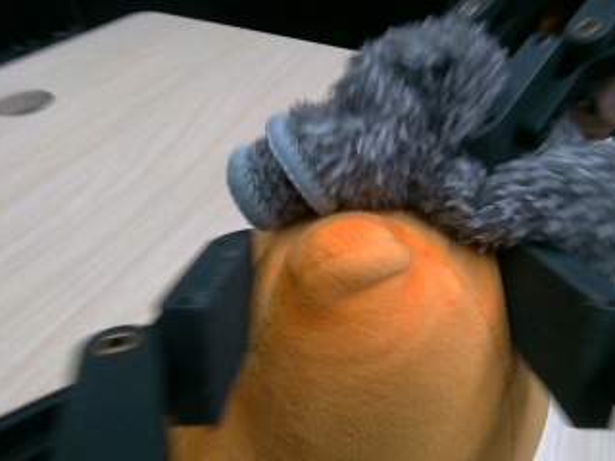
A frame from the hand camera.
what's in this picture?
a close-up of a soft orange plush thing with a rounded bump and a fuzzy grey plush piece next to it, with black gripper parts around them and a pale wood-look table behind.

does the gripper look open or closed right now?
it looks open, with its black fingers spread to either side of the orange plush.

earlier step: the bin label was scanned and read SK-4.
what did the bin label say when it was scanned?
the bin label said SK-4.

From where this photo was taken, how far away is the spot at (73, 246)?
Approximately 27.0 centimeters.

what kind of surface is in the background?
it's a light, wood-grain tabletop.

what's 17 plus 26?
17 plus 26 is 43.

